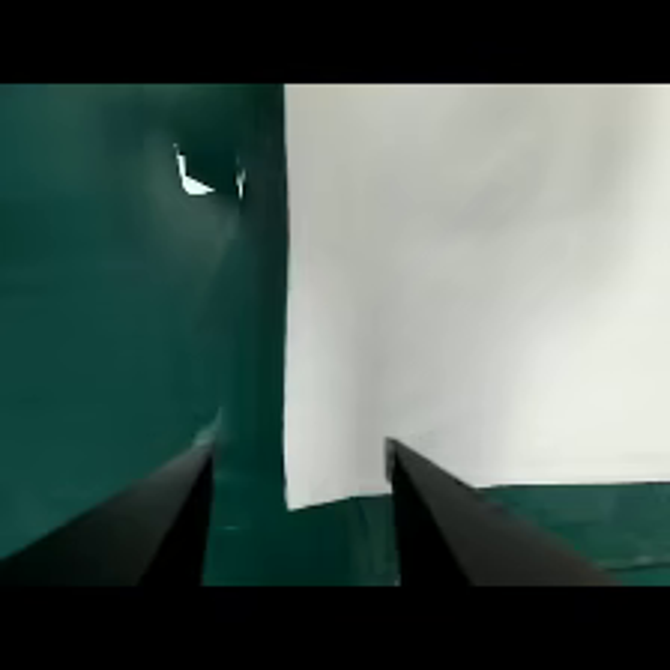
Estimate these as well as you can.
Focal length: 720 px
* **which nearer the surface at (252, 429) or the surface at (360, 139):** the surface at (360, 139)
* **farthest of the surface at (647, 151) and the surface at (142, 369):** the surface at (142, 369)
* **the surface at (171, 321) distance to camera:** 24 centimetres
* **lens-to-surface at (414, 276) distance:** 23 centimetres
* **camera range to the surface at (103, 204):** 22 centimetres
